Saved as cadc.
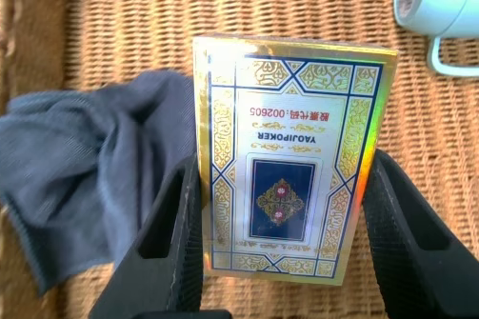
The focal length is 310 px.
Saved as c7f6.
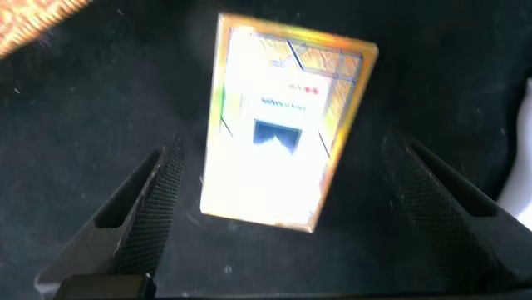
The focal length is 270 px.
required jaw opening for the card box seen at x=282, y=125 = 6.0 centimetres
